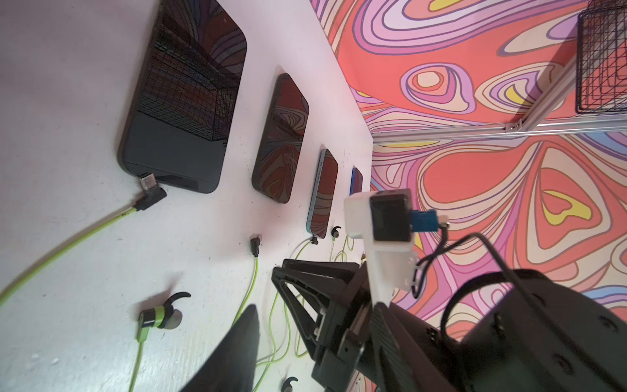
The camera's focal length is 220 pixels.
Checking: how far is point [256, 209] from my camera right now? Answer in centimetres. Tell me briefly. Point [256, 209] appears at a camera distance of 24.8 cm.
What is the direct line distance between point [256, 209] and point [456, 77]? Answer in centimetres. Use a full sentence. A string stretched from point [256, 209] to point [456, 77] would measure 57.4 cm.
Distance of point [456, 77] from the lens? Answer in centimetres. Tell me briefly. The depth of point [456, 77] is 53.3 cm.
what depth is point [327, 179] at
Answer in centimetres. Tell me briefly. The picture puts point [327, 179] at a depth of 41.0 cm.
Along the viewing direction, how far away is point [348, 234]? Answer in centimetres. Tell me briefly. Point [348, 234] has a depth from the camera of 17.2 cm.
